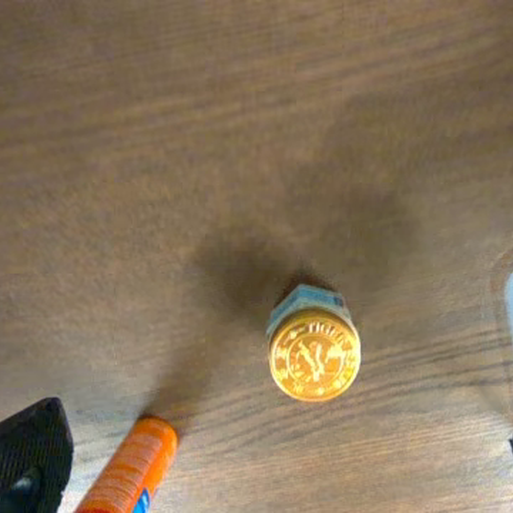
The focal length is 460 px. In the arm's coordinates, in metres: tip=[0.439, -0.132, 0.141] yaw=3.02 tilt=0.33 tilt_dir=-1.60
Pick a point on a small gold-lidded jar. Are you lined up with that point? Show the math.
Small gold-lidded jar: at (314, 348)
Where the gripper would land: (303, 304)
Gap right in the image ≈ 0.005 m
Gap up in the image ≈ -0.017 m
Image right, in the arm's axes = (cos(yaw), sin(yaw)) = (cos(3.02), sin(3.02)) = (-0.993, 0.121)
Image up, in the arm's axes = (-sin(yaw), cos(yaw)) = (-0.121, -0.993)
Move = gap right × image right + gap up × image up = 0.005 × (-0.993, 0.121) + (-0.017) × (-0.121, -0.993) = (-0.003, 0.017) m
Target = tip + move = (0.439, -0.132) + (-0.003, 0.017) = (0.436, -0.115) m
Length of the move = √((-0.003)² + 0.017²) = 0.017 m
Lined up (within 0.02 m)? 0.017 < 0.02, so yes
